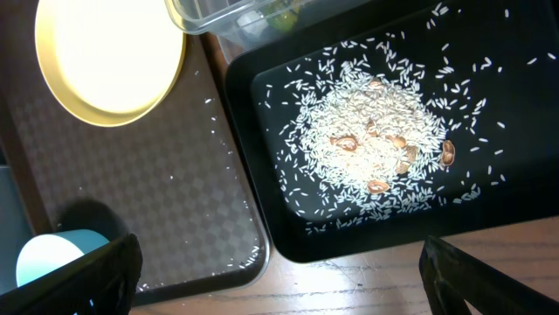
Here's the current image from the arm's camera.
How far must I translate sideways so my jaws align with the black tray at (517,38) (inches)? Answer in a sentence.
The TCP must translate sideways to align with the black tray at (517,38), by 7 inches to the right.
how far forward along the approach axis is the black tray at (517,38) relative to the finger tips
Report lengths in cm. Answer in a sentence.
The fingertips would draw even with the black tray at (517,38) after a forward move of 17 centimetres.
